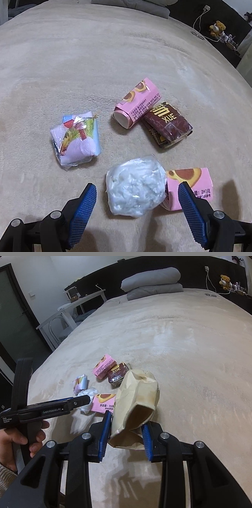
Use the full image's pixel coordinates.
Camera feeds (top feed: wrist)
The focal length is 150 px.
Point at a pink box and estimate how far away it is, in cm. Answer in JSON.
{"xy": [138, 102], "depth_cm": 16.4}
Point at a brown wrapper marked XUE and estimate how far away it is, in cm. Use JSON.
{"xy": [168, 124], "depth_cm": 17.9}
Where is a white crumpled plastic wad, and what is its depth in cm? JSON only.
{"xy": [134, 185], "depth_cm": 11.4}
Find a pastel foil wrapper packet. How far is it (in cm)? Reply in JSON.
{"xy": [76, 139], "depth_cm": 13.1}
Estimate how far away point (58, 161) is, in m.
0.138
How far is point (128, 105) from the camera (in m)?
0.159
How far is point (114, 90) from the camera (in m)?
0.200
